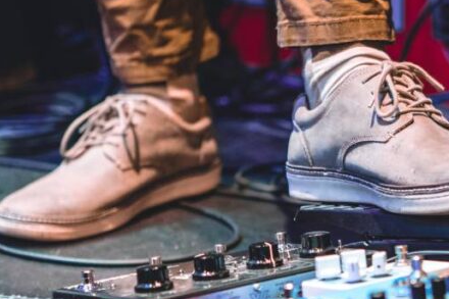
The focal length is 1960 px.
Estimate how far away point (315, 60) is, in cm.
197.1
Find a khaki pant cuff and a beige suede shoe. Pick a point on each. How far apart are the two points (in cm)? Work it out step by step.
Khaki pant cuff: pixel (334, 31), depth ≈ 194.4 cm
Beige suede shoe: pixel (398, 149), depth ≈ 186.8 cm
Difference in the image plane ≈ 13.6 cm
Depth difference = 194.4 - 186.8 = 7.6 cm
Straight-line distance = sqrt(difference in the image plane^2 + depth difference^2) = sqrt(13.6^2 + 7.6^2) = 15.6 cm
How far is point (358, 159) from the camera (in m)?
1.90
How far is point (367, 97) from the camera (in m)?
1.90
